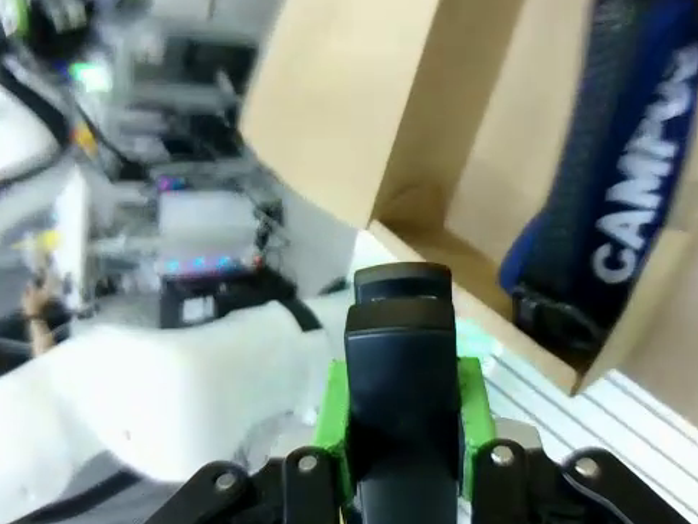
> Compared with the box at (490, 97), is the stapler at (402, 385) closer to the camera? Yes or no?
yes
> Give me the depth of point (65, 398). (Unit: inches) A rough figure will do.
15
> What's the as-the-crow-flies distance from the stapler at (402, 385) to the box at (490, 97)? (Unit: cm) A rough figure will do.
30
